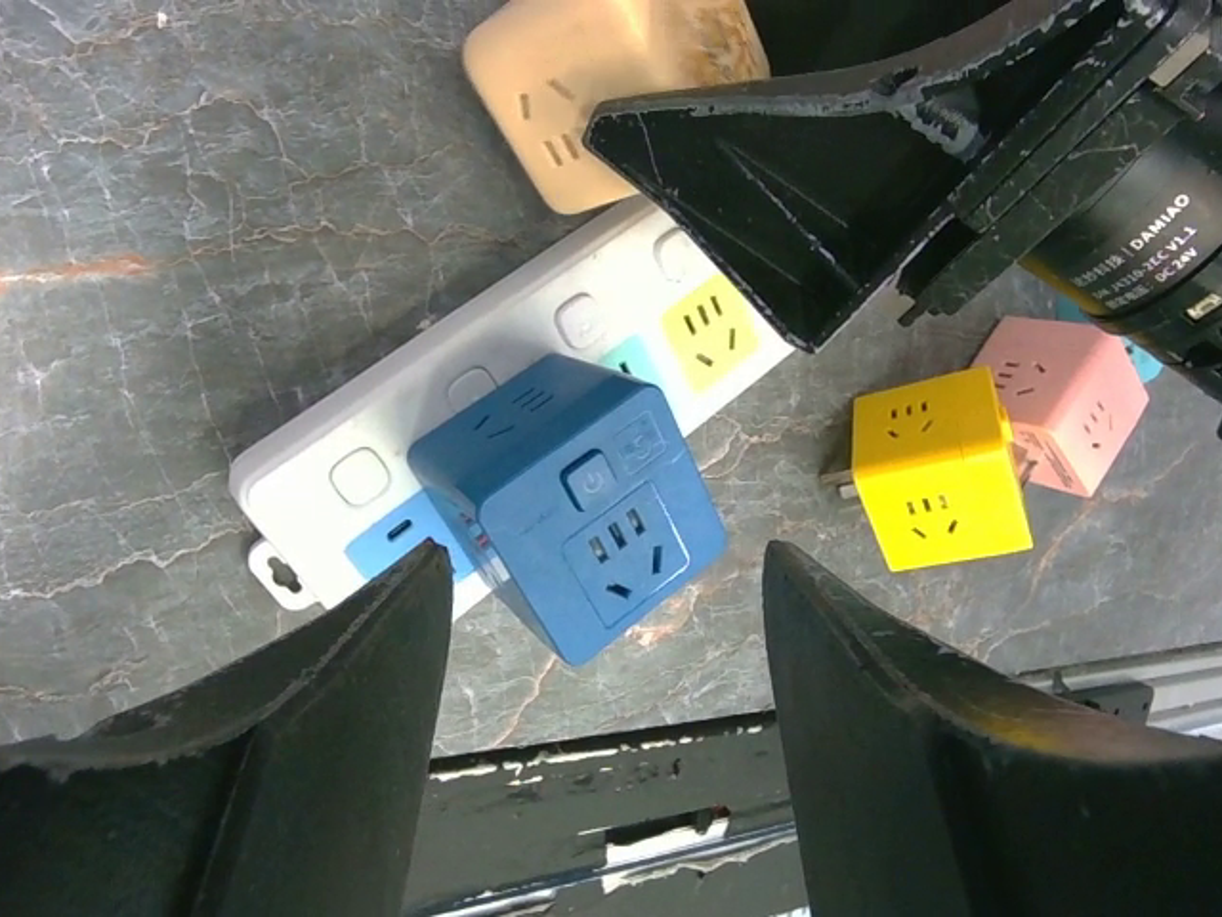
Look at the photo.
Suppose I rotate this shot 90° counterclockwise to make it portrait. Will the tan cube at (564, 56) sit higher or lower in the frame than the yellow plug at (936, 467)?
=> Lower
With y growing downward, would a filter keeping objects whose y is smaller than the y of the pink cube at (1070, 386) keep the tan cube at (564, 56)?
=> Yes
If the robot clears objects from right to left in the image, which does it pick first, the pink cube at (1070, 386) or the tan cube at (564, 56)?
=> The pink cube
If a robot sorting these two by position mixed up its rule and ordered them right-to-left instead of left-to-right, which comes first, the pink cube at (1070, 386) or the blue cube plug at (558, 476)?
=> The pink cube
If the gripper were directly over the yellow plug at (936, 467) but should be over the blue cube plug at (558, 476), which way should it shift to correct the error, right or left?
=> Left
